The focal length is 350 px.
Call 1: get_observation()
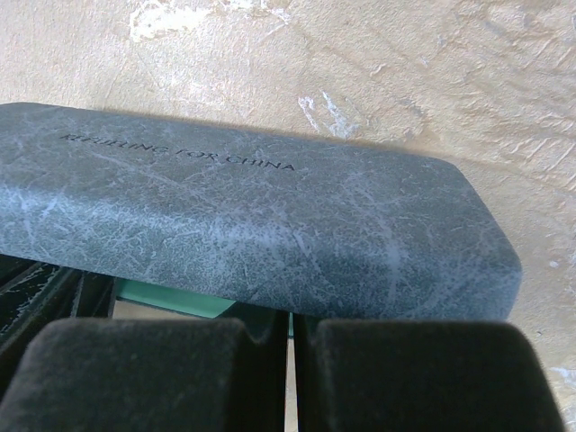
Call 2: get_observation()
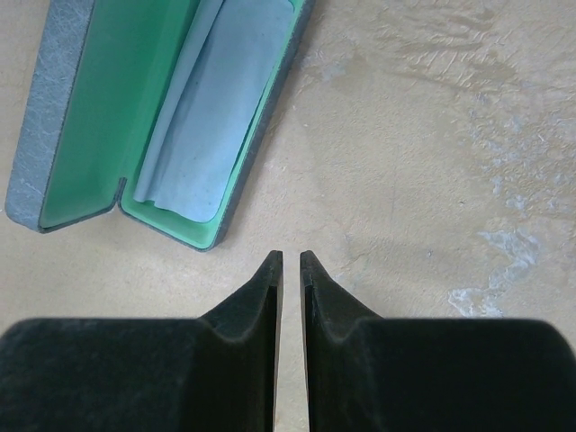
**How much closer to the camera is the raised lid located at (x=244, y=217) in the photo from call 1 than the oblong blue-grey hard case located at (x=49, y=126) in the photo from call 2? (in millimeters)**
71 mm

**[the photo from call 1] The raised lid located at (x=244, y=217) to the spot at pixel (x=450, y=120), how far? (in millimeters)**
about 98 mm

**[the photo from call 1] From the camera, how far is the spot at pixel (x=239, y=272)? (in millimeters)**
about 67 mm

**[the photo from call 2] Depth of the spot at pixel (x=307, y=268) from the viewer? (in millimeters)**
about 121 mm

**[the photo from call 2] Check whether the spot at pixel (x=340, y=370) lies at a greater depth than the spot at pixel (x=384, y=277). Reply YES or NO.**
NO

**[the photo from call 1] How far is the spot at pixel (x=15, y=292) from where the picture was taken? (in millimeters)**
about 109 mm

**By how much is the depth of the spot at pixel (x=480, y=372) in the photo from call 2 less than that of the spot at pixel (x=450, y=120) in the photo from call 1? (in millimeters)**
97 mm

